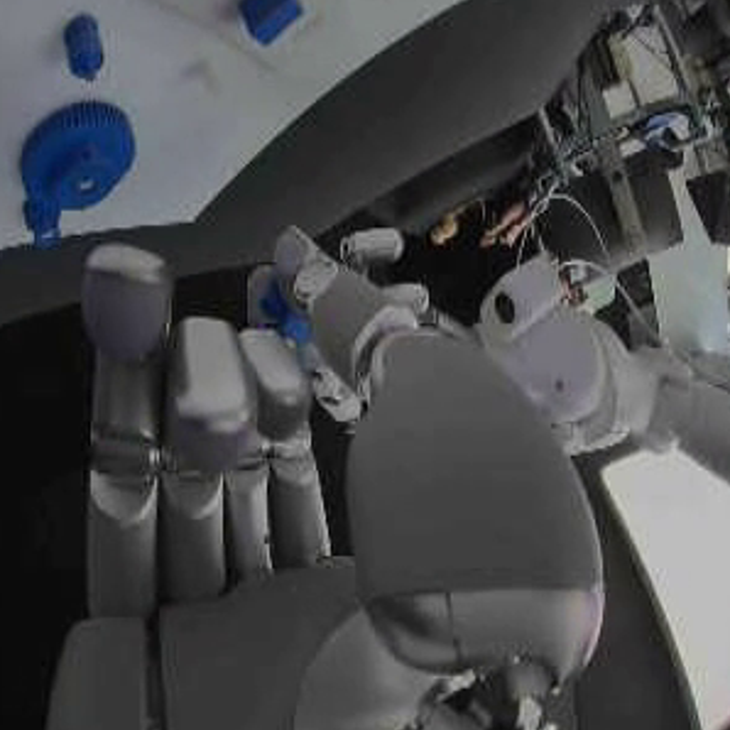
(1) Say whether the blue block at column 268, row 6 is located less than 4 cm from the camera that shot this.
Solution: no
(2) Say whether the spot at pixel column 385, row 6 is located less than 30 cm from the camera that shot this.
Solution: yes
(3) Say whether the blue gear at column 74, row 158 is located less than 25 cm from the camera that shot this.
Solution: yes
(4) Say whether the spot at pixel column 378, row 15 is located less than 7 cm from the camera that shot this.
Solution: no
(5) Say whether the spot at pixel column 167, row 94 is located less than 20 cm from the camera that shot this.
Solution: yes
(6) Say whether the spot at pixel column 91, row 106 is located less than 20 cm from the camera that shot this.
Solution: yes
